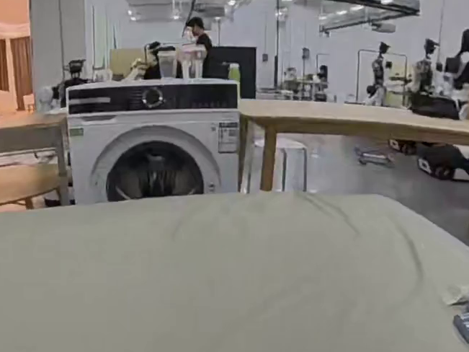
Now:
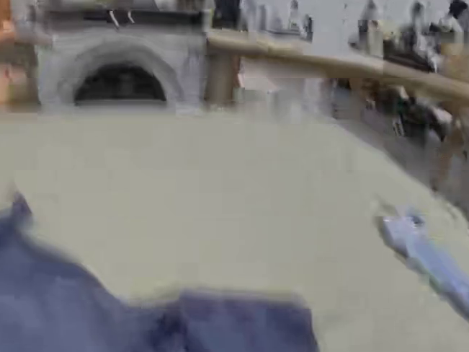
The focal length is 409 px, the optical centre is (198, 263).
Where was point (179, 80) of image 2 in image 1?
[214, 156]
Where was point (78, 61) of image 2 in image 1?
[110, 146]
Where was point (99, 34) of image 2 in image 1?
[129, 116]
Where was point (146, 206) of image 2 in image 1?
[217, 335]
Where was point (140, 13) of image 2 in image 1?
[168, 90]
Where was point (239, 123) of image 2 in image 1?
[288, 207]
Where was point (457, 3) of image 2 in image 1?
out of view
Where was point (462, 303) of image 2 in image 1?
out of view
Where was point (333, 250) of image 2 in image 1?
out of view
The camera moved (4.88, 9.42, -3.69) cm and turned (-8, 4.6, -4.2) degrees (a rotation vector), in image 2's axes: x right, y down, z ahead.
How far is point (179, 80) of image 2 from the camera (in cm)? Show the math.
Same point in image 1: (214, 156)
Lens distortion: too large to triangulate
Depth ≈ 135.9 cm
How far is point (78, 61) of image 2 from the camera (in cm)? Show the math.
Same point in image 1: (110, 146)
Lens distortion: too large to triangulate
Depth ≈ 127.3 cm
